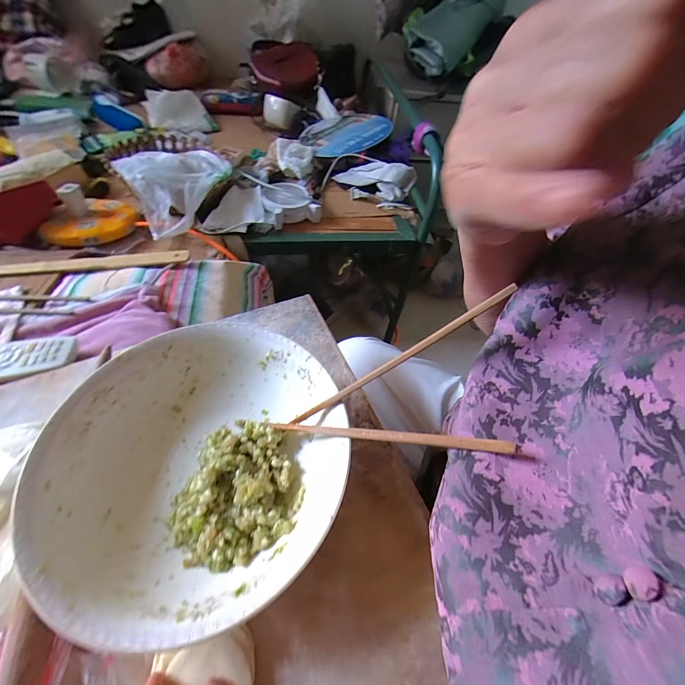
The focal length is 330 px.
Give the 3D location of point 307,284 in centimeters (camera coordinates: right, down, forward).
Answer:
(-11.9, -19.6, 110.9)

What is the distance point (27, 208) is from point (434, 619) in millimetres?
848

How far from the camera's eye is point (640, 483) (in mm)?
143

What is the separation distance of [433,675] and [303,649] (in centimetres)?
8.8

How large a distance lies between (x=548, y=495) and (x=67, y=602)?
0.890ft

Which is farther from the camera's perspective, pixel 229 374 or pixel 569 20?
pixel 229 374

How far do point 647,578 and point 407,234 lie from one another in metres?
0.747

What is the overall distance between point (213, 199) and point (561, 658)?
2.771ft

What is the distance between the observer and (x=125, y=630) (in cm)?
17.7

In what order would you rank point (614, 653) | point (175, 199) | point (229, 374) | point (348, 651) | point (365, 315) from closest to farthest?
point (614, 653)
point (348, 651)
point (229, 374)
point (175, 199)
point (365, 315)

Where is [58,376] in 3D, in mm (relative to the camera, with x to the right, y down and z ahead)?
(-303, 36, 350)

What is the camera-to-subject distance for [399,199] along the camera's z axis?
830 mm

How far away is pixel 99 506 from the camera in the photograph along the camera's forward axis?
0.248 m

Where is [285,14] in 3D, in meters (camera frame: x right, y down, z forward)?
(-0.171, -0.985, 0.982)

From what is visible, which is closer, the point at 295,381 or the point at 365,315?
the point at 295,381

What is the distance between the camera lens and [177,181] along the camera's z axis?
26.41 inches

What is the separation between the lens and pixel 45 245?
24.14 inches

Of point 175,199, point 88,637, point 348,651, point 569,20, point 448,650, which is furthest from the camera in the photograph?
point 175,199

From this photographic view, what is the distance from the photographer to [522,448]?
18.8 centimetres

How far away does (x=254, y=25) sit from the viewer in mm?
1064

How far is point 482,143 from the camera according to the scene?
0.122m

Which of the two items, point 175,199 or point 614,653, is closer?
point 614,653

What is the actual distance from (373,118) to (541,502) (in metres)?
1.108
